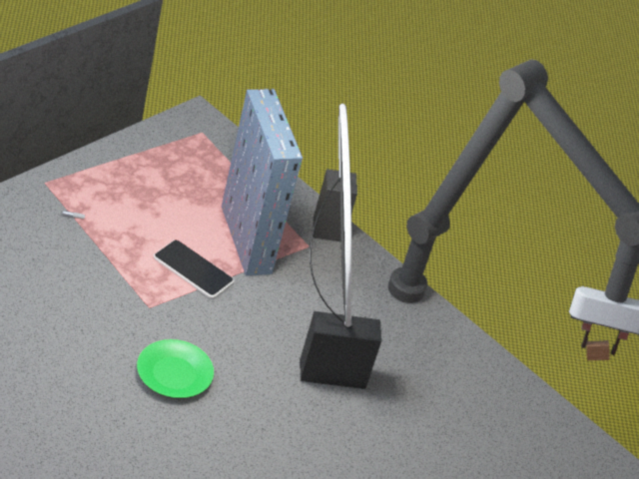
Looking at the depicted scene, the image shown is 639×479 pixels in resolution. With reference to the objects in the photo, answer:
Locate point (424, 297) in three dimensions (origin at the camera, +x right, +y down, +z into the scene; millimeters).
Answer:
(215, 119, 3387)

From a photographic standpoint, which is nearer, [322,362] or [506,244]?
[322,362]

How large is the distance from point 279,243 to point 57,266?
0.43 metres

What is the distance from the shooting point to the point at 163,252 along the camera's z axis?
3.31m

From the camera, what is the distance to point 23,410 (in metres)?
2.96

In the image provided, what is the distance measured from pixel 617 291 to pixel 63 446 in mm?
1021

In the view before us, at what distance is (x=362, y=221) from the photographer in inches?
187.36

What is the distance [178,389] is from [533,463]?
680mm

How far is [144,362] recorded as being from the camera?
3084mm

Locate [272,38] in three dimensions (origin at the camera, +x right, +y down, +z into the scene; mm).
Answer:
(-151, -642, 5309)

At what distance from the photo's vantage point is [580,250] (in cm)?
486.1

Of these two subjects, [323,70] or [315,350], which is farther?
[323,70]

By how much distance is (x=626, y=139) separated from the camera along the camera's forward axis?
5.31 meters

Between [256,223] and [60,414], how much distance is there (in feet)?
1.81

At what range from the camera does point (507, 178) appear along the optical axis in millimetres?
5038

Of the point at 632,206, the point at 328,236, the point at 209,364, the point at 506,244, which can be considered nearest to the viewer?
the point at 632,206

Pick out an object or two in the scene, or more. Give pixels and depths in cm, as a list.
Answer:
- plate (175, 368): 310.2 cm
- block (597, 350): 303.5 cm

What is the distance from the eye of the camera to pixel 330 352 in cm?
309.4
